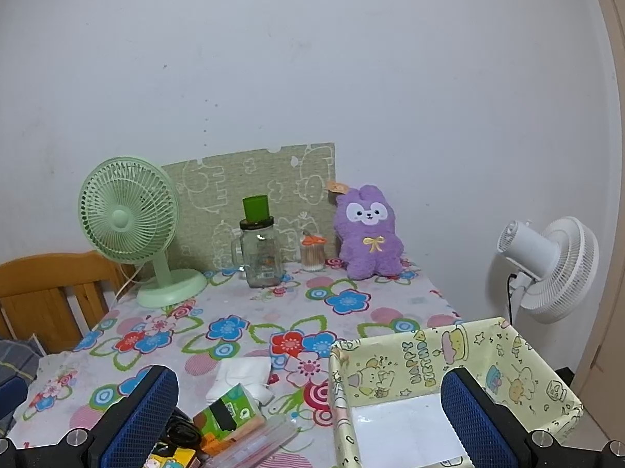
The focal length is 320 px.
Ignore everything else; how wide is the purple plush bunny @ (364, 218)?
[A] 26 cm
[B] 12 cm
[B] 12 cm

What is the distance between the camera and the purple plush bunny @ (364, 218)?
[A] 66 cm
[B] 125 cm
[A] 66 cm

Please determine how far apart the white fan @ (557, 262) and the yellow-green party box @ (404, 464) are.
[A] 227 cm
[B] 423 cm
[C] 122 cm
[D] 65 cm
[D] 65 cm

